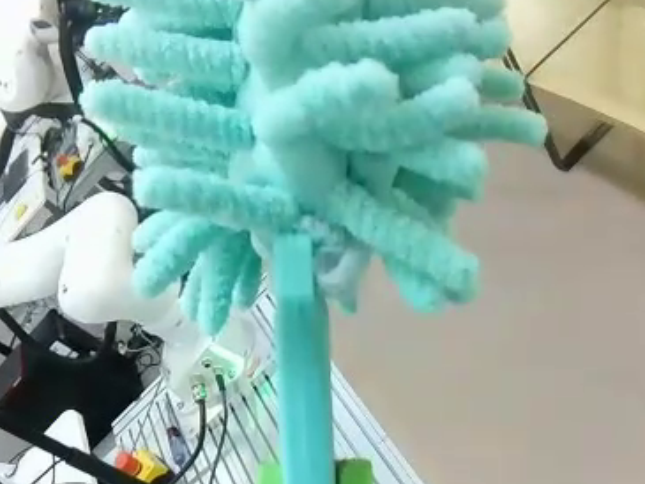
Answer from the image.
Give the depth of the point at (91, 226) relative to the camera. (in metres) Somewhere near 1.008 m.
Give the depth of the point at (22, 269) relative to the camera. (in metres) Somewhere near 1.000 m.
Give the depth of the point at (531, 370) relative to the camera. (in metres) Somewhere near 0.690 m.
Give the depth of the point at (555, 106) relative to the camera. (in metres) Somewhere near 0.914 m.
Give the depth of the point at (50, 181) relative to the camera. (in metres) Somewhere near 2.516 m.
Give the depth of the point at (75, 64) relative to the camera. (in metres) Somewhere near 0.812 m.
